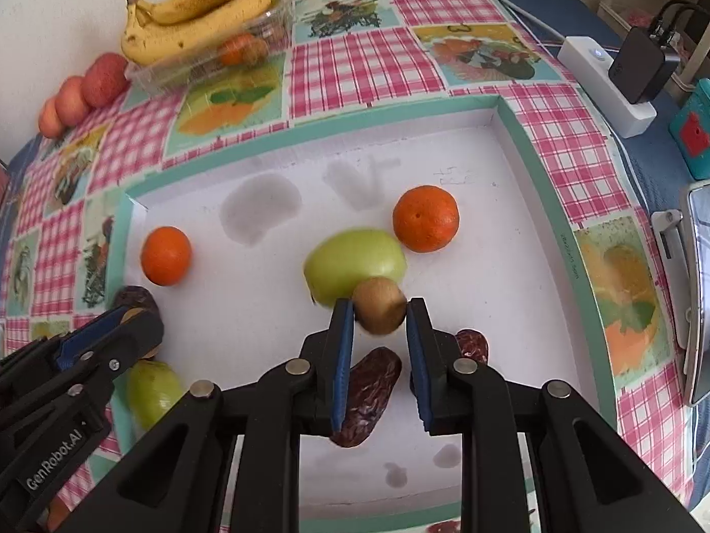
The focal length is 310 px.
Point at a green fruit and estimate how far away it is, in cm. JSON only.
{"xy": [353, 255], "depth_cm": 14.1}
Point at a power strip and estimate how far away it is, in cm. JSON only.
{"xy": [581, 56], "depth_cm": 21.6}
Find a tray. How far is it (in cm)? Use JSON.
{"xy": [240, 315], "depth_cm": 16.9}
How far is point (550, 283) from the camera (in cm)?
16.3
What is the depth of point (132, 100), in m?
0.281
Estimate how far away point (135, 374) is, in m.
0.125
